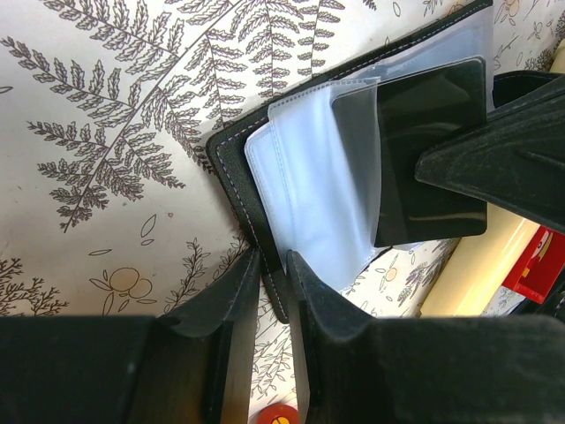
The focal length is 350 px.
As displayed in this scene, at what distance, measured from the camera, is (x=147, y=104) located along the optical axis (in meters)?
0.109

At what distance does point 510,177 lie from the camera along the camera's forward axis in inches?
5.26

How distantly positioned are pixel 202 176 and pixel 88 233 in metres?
0.043

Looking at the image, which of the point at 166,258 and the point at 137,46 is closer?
the point at 137,46

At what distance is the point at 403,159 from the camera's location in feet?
0.496

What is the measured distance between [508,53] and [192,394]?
0.231 meters

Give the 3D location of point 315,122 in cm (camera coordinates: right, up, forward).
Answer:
(1.6, 3.7, 13.7)

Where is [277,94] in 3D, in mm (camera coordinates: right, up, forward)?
(1, 45, 130)

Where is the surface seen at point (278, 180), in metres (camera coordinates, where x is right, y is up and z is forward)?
(0.001, 0.013, 0.137)

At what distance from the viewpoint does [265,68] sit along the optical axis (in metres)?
0.124

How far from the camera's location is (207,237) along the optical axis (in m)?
0.137

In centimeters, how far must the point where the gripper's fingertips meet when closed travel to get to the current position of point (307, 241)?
1.8

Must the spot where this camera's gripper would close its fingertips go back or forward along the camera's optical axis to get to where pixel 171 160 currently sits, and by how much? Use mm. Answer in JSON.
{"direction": "back", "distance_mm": 30}

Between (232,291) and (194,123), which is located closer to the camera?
(232,291)

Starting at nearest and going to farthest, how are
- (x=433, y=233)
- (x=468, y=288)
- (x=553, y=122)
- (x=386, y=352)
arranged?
(x=386, y=352) → (x=553, y=122) → (x=433, y=233) → (x=468, y=288)

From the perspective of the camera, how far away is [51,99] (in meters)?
0.096

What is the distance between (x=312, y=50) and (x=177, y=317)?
107 mm

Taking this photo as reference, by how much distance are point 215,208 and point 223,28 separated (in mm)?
63

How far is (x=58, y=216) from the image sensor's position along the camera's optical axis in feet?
0.352

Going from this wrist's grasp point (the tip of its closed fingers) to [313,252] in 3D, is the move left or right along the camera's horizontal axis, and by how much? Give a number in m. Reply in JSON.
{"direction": "right", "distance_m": 0.019}

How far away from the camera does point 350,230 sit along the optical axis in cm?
16.5

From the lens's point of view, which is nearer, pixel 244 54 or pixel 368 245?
pixel 244 54

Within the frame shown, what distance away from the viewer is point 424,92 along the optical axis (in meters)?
0.135

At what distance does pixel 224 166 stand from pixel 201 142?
0.011 m

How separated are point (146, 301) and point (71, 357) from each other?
10.8 cm

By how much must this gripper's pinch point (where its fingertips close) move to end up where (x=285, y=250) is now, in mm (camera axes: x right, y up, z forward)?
(6, 3, 0)

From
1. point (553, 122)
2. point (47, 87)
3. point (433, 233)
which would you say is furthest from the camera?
point (433, 233)
